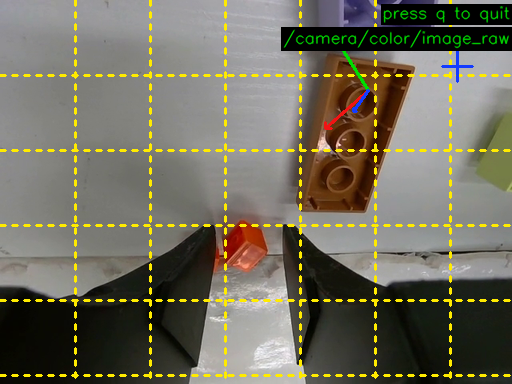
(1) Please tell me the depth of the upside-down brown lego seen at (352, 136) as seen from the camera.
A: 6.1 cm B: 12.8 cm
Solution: B
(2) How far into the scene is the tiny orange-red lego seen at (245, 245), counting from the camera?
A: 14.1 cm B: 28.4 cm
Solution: A
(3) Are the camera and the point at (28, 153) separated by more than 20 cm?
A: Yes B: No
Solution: B
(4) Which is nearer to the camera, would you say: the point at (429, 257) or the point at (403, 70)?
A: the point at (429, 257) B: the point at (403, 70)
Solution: B
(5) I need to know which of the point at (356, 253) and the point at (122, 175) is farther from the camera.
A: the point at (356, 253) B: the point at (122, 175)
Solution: A
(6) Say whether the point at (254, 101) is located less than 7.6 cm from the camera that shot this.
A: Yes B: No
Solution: B
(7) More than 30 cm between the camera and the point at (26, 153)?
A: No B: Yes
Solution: A
